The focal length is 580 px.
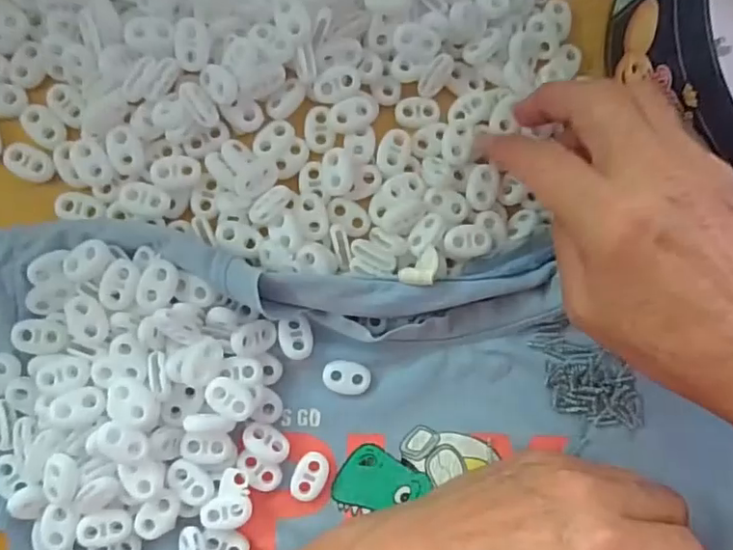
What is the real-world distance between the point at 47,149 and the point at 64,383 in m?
0.108

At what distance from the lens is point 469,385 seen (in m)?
0.289

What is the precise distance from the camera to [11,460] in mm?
256

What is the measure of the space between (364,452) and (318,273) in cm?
9.0

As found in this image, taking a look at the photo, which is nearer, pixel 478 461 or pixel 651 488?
pixel 651 488

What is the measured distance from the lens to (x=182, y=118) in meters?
0.268

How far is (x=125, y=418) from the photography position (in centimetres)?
24.5

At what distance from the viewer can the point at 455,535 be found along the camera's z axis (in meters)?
0.239

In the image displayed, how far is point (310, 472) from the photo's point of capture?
27.3 centimetres

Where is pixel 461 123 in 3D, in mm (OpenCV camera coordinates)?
(47, -74, 286)

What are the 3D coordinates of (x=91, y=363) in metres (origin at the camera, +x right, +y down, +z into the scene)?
(-0.119, 0.038, 0.252)

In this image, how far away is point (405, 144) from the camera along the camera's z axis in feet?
0.932

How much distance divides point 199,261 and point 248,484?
104 millimetres

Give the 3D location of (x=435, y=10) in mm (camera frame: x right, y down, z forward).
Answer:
(33, -125, 276)

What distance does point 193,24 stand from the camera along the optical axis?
0.866ft

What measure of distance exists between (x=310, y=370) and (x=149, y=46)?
166 millimetres

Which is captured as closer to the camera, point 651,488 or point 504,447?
point 651,488

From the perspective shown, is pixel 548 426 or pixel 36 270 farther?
pixel 548 426

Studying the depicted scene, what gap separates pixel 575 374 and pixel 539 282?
5.0 cm

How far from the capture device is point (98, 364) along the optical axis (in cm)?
25.3

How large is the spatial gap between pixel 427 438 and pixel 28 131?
23.7cm
